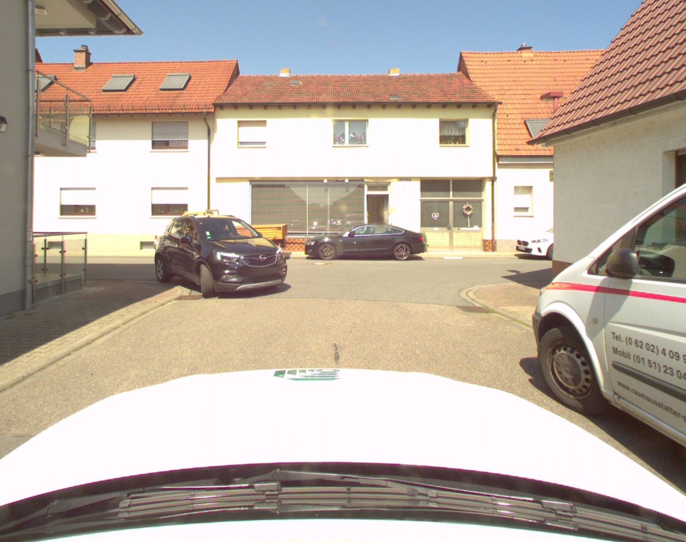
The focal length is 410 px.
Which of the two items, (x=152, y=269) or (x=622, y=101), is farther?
(x=152, y=269)

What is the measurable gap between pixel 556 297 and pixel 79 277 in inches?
339

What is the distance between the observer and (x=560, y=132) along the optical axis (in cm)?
793

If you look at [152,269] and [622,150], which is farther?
[152,269]

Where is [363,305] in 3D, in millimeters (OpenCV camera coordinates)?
(326, 559, 7300)

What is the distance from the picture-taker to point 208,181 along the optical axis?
57.7ft

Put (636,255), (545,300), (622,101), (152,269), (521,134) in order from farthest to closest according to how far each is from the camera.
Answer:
(521,134), (152,269), (622,101), (545,300), (636,255)

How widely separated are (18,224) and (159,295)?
2832 millimetres

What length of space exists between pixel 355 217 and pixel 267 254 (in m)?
14.5

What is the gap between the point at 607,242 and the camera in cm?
319

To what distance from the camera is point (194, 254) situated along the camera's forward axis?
27.4 feet

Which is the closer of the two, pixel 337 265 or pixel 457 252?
pixel 337 265

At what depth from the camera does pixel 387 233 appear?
15577mm

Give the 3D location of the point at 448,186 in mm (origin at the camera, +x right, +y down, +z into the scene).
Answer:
(4652, -3817, 18562)

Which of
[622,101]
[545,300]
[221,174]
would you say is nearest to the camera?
[545,300]

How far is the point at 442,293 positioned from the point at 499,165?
37.9ft

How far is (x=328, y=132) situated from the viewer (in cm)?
1748

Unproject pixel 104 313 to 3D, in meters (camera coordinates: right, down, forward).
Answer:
(-3.82, 0.68, 6.27)

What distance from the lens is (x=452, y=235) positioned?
18.9 metres

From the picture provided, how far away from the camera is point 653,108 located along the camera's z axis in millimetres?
6056

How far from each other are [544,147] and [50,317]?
10.5 metres

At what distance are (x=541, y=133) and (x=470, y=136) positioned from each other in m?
9.78

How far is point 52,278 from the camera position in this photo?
755cm
